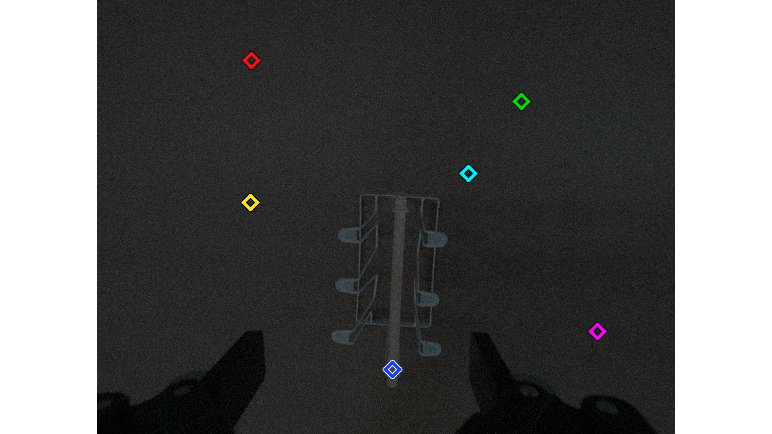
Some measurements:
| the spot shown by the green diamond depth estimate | 22.2 inches |
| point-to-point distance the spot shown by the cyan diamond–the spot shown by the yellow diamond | 14.7 inches |
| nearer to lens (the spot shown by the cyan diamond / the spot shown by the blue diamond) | the spot shown by the blue diamond |
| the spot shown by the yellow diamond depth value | 23.7 inches |
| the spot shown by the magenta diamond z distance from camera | 24.3 inches |
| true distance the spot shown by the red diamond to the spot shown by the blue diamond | 20.5 inches |
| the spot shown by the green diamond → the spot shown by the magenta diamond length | 16.6 inches |
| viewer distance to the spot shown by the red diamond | 22.3 inches |
